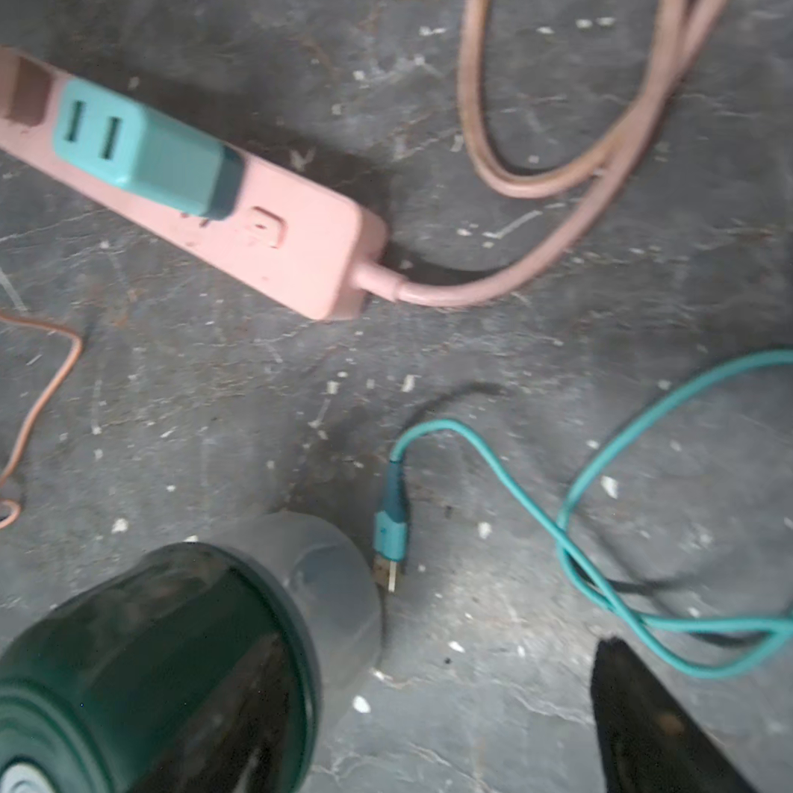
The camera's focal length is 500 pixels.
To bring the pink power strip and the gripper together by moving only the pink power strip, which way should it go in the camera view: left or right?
Right
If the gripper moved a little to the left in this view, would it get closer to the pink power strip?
Yes
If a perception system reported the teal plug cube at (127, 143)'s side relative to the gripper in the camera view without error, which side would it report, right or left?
Left
